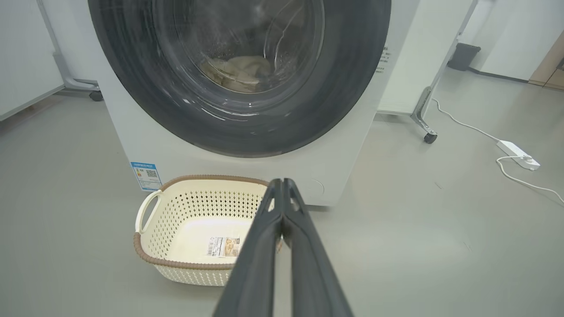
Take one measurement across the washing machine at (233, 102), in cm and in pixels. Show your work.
Actual span ~ 58.6 cm
Opposite edges: (105, 102), (378, 102)
Span in the image = 378 - 105 = 273 px
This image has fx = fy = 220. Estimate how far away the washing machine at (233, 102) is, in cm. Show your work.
Distance = focal length * actual span / span in the image = 220 * 58.6 / 273 = 47.2 cm
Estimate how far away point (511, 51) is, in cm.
249.0
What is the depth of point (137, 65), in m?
0.39
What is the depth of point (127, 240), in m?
0.55
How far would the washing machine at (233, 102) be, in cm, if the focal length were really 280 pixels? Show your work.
Distance = focal length * actual span / span in the image = 280 * 58.6 / 273 = 60.1 cm
